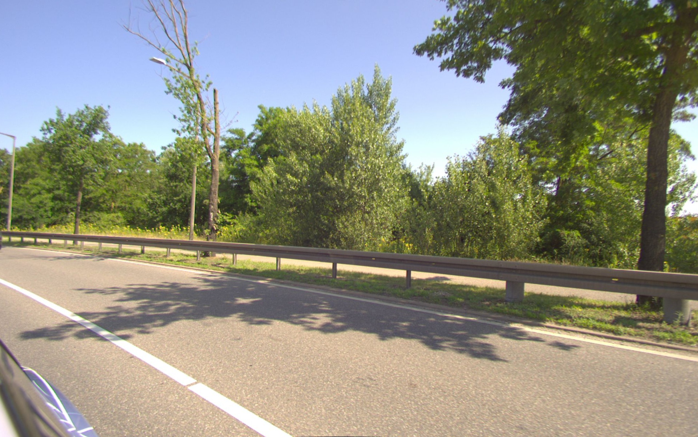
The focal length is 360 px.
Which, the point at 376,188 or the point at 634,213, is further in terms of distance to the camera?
the point at 376,188

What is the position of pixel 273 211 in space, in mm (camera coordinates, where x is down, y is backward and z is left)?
(-342, -20295, 3891)

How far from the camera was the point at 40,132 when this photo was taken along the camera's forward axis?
61.4 feet

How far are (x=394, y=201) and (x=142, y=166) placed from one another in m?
37.4

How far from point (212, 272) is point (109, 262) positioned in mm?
5863

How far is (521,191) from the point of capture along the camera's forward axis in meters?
11.6

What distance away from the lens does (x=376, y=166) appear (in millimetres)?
15218

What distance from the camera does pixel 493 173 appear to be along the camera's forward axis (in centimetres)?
1249

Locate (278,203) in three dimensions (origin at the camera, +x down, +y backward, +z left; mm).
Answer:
(-629, -17139, 3065)

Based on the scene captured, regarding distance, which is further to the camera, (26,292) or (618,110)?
(26,292)

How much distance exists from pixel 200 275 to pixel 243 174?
2057 centimetres

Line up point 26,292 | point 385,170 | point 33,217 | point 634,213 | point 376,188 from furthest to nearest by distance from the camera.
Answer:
point 33,217, point 385,170, point 376,188, point 634,213, point 26,292

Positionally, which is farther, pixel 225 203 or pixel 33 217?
pixel 33 217

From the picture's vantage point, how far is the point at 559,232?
1407 centimetres

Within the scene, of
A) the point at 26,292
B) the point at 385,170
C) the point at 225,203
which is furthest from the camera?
the point at 225,203

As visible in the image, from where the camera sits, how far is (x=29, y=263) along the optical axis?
13.4 metres

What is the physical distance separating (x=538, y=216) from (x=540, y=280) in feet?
25.2

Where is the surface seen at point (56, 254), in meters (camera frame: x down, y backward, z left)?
(1.65, -16.67, 13.19)

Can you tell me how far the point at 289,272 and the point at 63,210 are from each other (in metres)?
46.0

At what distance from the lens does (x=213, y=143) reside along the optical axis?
13.3 metres

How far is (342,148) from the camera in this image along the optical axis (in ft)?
57.3

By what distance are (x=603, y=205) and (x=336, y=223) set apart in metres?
10.3

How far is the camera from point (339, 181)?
48.9 ft
